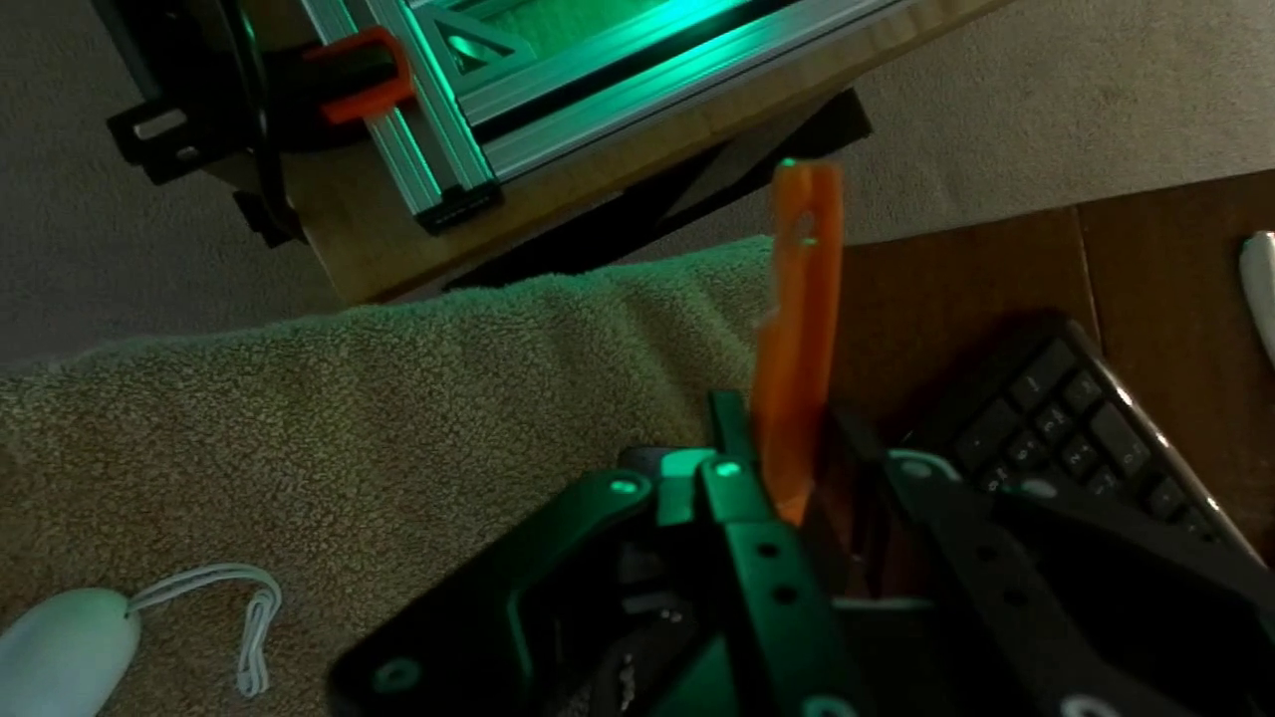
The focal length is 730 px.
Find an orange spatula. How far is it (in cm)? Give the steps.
Location: (805, 269)
Endpoints: (758, 337), (834, 345)
Size in the image = √((834 − 758)² + (345 − 337)²) = 76 px
Real size ≈ 1.6 cm
Distance = focal length × real size / size in the image = 730 × 1.6 / 76 = 15.4 cm
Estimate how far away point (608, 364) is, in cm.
30.1
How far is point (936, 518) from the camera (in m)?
0.105
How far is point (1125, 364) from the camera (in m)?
0.349
